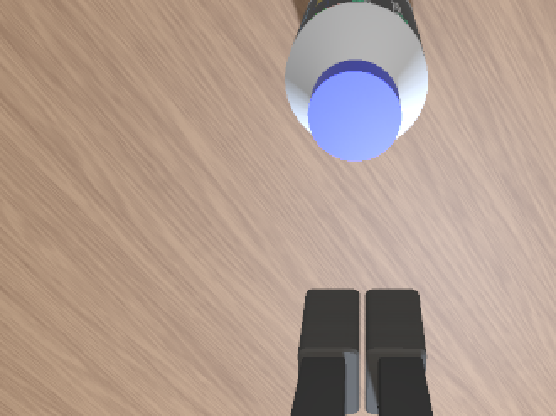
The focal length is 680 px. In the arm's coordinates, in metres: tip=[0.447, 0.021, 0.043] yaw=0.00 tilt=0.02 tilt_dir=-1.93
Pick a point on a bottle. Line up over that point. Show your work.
Bottle: at (358, 66)
Spot straight below the gripper: (365, 127)
Error right in the picture: about -0.002 m
Error up in the picture: about 0.018 m
Picture right, in the arm's axes = (cos(yaw), sin(yaw)) = (cos(0.00), sin(0.00)) = (1.000, 0.000)
Picture up, in the arm's axes = (-sin(yaw), cos(yaw)) = (0.000, 1.000)
Move = error right * picture right + error up * picture up = -0.002 * (1.000, 0.000) + 0.018 * (0.000, 1.000) = (-0.002, 0.018) m
New position = tip + move = (0.447, 0.021) + (-0.002, 0.018) = (0.445, 0.039) m
Distance to move = sqrt((-0.002)^2 + 0.018^2) = 0.018 m
Already lined up (within 0.02 m)? 0.018 < 0.02, so yes
